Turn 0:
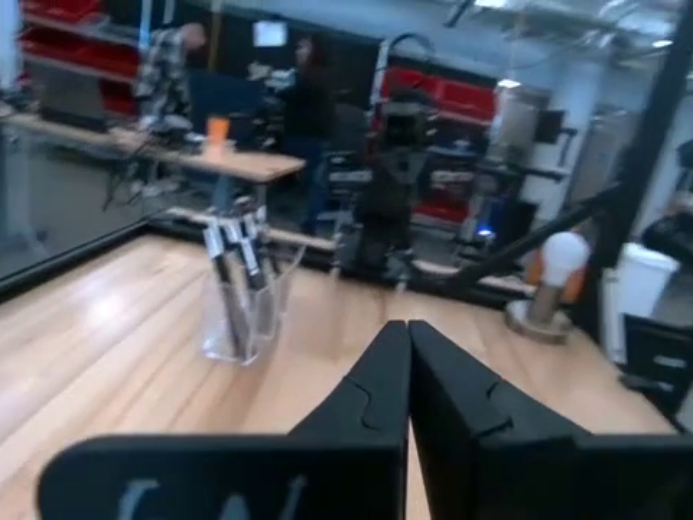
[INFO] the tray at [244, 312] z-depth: 46 centimetres.
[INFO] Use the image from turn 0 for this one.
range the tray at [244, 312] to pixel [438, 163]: 29 centimetres.
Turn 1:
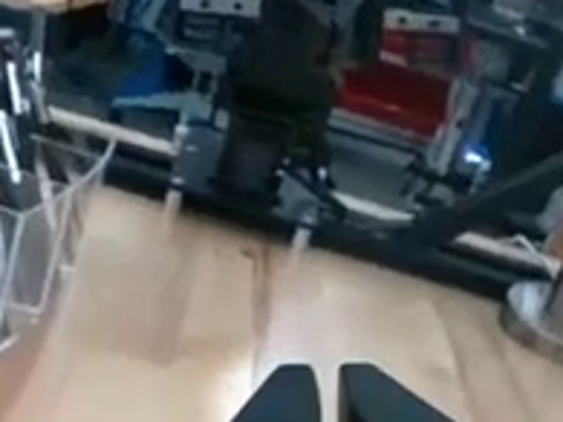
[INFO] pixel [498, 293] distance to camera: 78 centimetres.
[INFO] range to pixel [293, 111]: 74 centimetres.
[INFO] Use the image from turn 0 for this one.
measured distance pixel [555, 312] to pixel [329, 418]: 69 centimetres.
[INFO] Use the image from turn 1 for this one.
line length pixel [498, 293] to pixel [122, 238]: 32 centimetres.
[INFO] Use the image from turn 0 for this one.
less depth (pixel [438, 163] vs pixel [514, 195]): Pixel [438, 163].
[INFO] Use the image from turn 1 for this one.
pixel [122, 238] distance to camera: 65 centimetres.
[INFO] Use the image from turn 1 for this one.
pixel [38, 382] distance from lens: 45 centimetres.
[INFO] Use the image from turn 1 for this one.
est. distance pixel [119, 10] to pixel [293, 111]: 178 centimetres.
